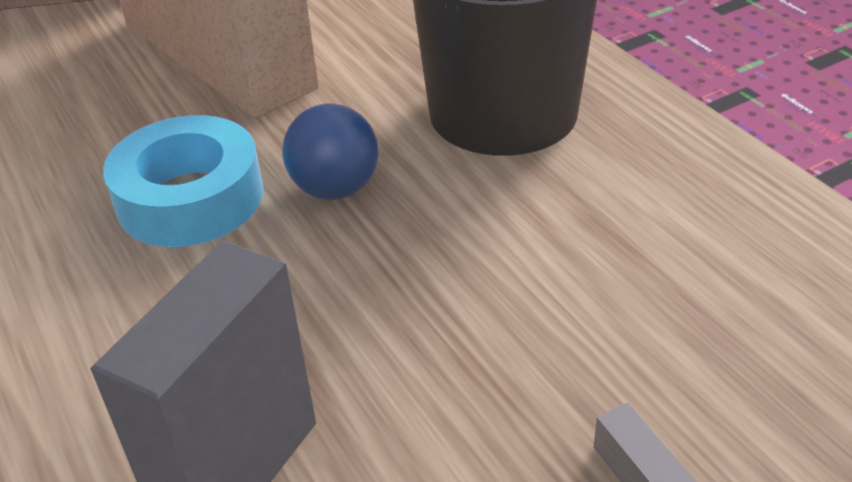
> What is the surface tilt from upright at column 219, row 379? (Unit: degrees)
0
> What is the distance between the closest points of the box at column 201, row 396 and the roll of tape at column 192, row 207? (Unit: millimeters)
80
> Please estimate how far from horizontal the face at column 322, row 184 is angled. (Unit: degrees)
84
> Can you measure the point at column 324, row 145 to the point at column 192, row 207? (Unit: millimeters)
51
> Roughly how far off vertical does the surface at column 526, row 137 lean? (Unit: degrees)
5
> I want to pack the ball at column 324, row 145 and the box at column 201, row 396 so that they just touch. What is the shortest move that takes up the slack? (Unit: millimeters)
86
